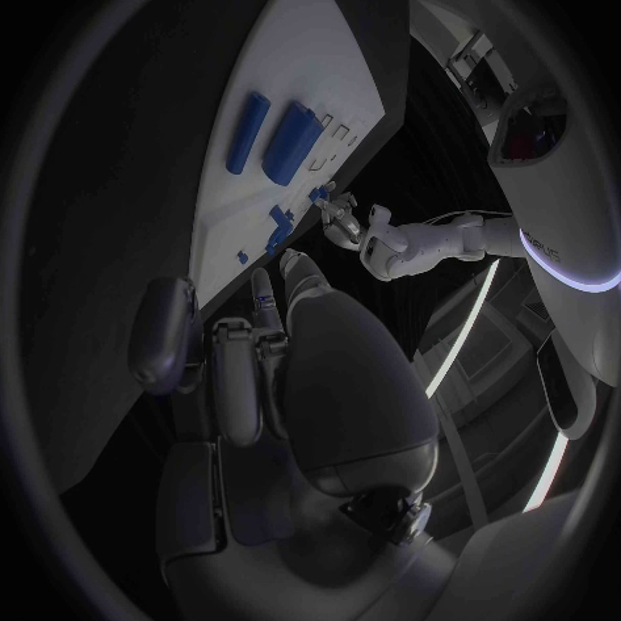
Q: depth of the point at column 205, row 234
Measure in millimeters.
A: Around 134 millimeters.
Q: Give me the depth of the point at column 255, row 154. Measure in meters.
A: Around 0.125 meters.
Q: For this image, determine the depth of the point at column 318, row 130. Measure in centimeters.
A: Around 11.4 centimeters.
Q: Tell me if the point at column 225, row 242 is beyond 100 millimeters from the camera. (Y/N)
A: Y.
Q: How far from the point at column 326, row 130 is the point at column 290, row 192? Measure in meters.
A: Around 0.104 meters.
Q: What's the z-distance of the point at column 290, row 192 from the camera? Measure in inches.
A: Around 9.8 inches.
